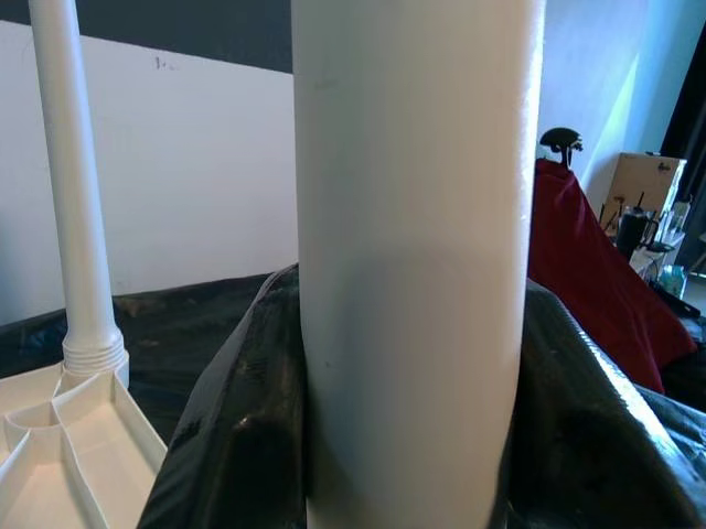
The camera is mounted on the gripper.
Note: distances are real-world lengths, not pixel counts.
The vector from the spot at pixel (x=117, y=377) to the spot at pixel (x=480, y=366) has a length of 44.8 cm.
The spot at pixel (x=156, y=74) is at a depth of 62.3 cm.
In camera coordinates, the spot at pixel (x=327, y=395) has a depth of 6.1 cm.
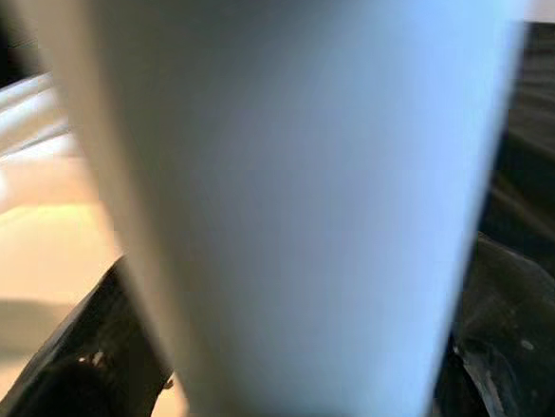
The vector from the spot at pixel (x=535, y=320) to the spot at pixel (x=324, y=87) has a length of 4.8 cm.
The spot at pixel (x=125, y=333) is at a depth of 6.3 cm.
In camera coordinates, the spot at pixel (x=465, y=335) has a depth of 6.4 cm.
